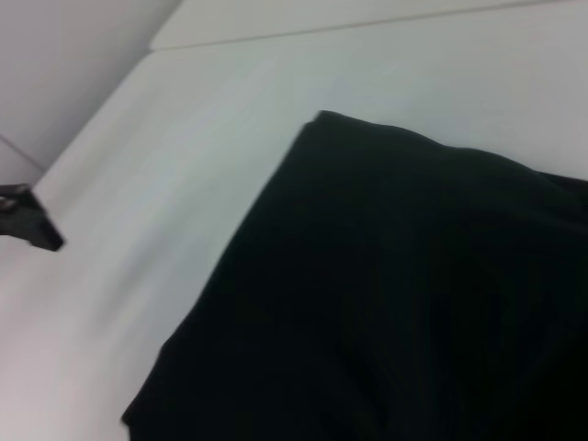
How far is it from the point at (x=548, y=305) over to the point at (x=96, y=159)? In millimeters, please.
570 mm.
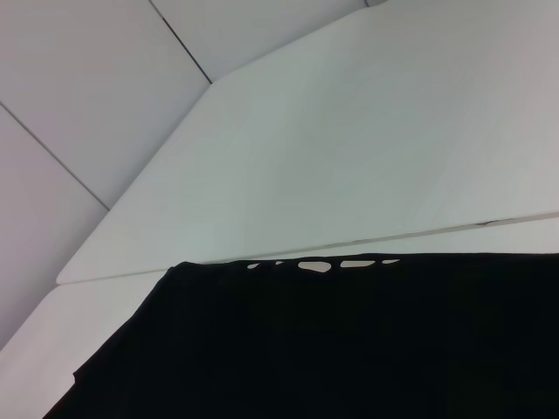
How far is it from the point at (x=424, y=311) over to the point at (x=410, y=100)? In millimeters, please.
318 mm.
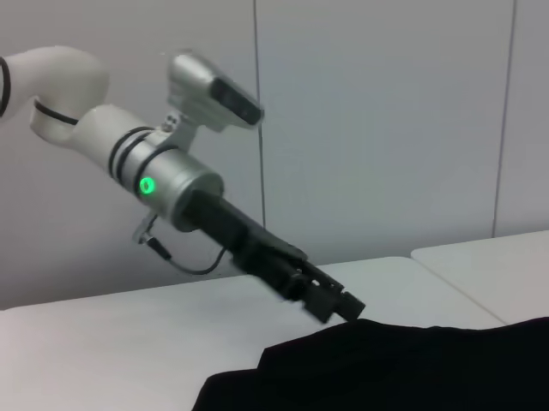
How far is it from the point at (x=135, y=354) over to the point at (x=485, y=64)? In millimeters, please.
651 mm.
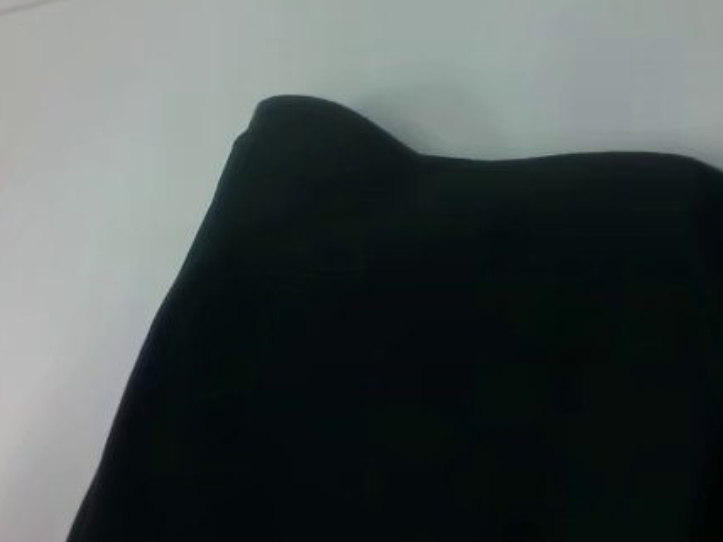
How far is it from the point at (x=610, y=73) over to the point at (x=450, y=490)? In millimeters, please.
140 mm.
